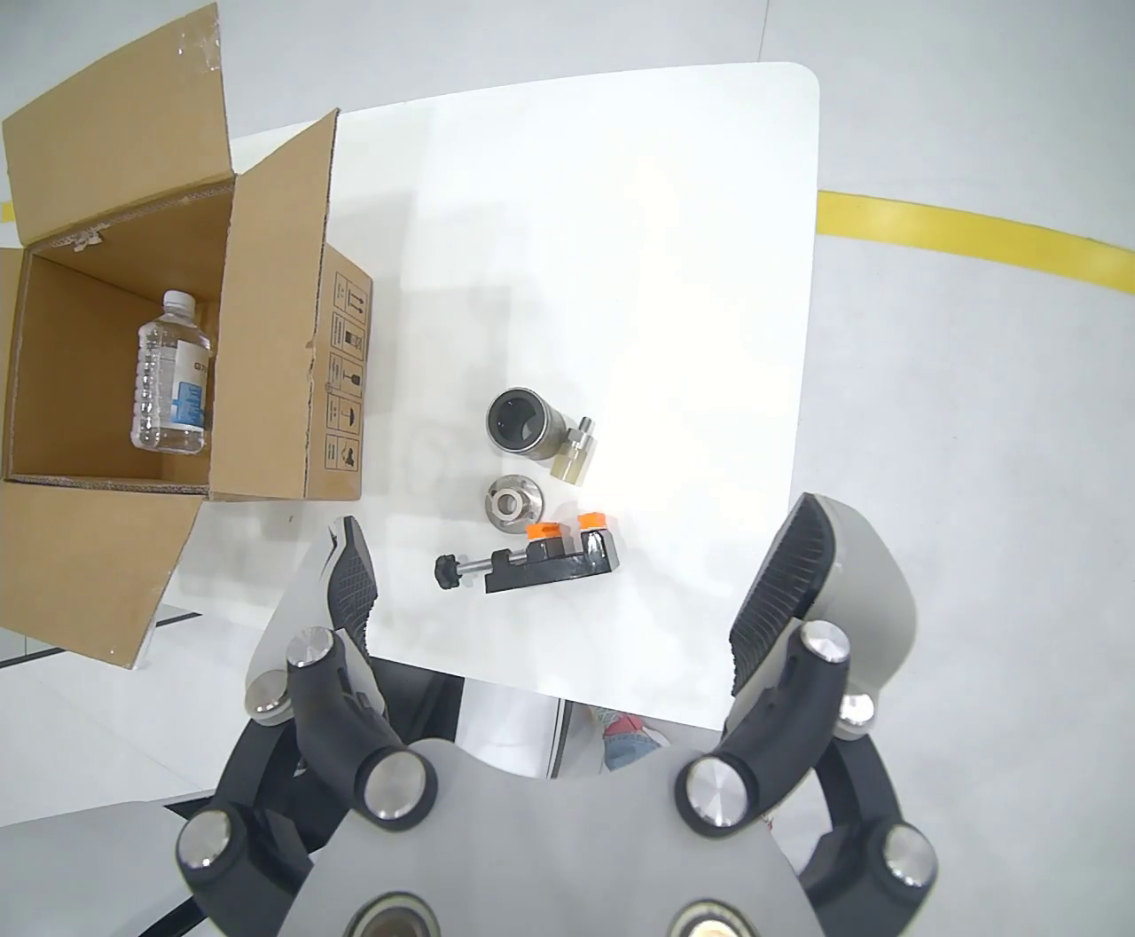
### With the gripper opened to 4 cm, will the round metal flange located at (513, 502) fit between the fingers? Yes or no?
no

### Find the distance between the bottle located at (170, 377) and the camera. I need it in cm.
roughly 45.7 cm

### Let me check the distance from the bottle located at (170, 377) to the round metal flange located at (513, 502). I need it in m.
roughly 0.420 m

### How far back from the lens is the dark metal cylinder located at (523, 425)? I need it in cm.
roughly 35.4 cm

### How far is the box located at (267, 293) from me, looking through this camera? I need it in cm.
roughly 26.5 cm

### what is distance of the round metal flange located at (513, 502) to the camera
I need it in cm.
roughly 39.9 cm

